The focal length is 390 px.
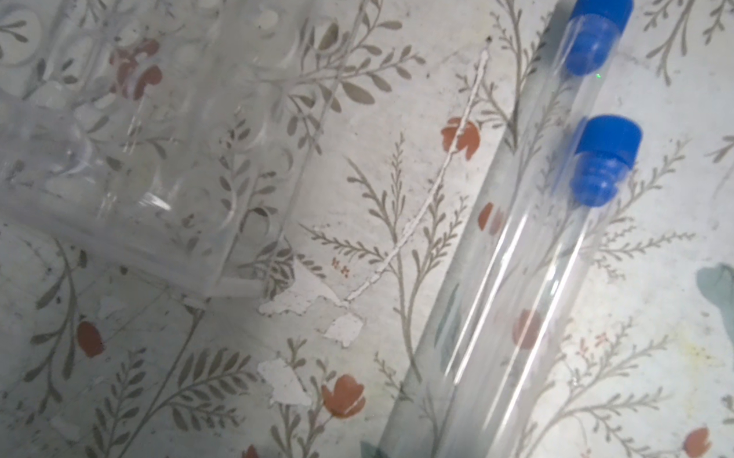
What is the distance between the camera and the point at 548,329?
0.11 meters

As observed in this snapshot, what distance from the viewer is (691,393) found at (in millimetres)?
100

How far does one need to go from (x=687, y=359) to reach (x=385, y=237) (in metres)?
0.09

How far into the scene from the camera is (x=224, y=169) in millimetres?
127

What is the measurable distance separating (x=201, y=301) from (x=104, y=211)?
1.60 inches

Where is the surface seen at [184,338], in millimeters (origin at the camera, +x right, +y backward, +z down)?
(-54, -121, 32)

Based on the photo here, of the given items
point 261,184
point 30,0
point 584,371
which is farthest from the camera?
point 30,0

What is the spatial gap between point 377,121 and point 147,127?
0.07 m

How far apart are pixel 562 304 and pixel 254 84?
11.2cm

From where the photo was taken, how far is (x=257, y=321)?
0.12 metres

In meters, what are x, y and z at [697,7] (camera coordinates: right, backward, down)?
(0.101, -0.118, -0.063)

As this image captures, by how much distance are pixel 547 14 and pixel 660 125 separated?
0.05 metres

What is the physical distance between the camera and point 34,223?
0.13 meters

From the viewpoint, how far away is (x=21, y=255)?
132mm

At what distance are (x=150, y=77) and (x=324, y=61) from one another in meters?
0.06

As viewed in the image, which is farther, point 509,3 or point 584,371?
point 509,3

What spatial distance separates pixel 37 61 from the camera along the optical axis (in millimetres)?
142

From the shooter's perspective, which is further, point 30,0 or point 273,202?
point 30,0

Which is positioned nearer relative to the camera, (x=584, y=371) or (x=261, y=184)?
(x=584, y=371)

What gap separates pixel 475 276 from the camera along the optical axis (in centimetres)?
11.3

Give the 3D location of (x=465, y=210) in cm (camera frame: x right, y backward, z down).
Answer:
(3.0, -11.7, -0.5)

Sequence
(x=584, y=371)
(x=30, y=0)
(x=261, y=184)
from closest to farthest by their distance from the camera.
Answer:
(x=584, y=371) < (x=261, y=184) < (x=30, y=0)

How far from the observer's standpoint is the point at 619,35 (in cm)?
10.8
